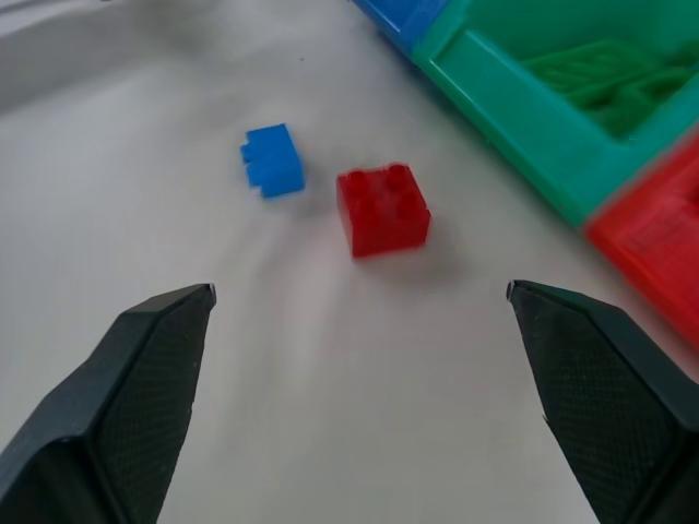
> To pass between the red block @ <384, 212> and the blue block @ <270, 157> without going around either, which side of the red block @ <384, 212> should the fingers skim past, left or right?
A) left
B) right
A
> Does moving the blue block @ <270, 157> a short way to the right in the image take it farther from the red block @ <384, 212>?
A) yes
B) no
B
